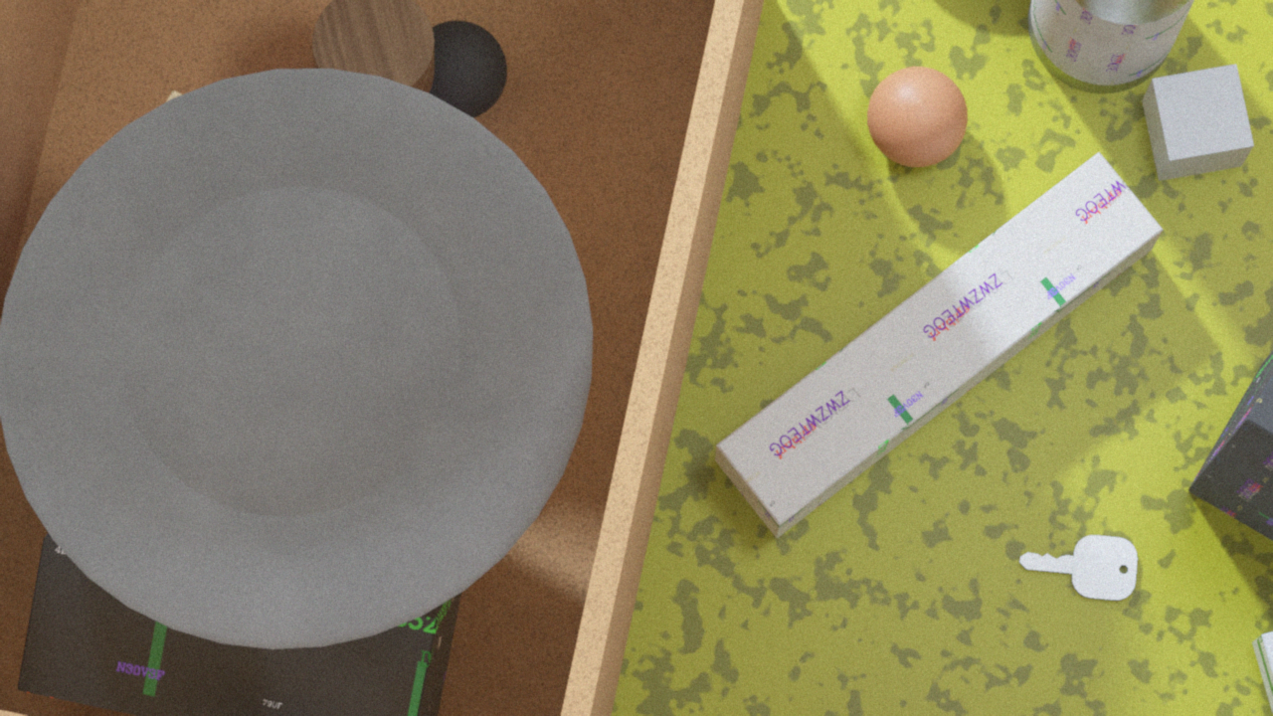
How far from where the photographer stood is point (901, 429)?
162.9 centimetres

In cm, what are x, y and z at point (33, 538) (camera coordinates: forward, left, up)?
(165.9, 25.4, -7.6)

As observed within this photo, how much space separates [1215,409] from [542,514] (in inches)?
11.37

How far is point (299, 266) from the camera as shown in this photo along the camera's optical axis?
147.0 cm

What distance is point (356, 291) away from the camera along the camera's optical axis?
1478 millimetres

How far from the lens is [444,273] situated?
1.49 metres

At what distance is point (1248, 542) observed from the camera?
1.66 meters

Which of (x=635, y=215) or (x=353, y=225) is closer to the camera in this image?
(x=353, y=225)

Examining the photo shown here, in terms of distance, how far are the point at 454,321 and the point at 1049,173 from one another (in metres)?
0.32

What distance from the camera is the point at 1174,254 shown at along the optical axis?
5.520 ft

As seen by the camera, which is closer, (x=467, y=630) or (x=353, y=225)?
(x=353, y=225)

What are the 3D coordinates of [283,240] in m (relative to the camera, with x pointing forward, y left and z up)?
(1.466, 0.131, 0.044)

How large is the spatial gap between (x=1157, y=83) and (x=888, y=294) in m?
0.14

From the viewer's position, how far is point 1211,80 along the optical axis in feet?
5.45

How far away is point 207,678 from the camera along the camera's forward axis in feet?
5.09

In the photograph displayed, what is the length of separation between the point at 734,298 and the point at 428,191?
0.805 ft
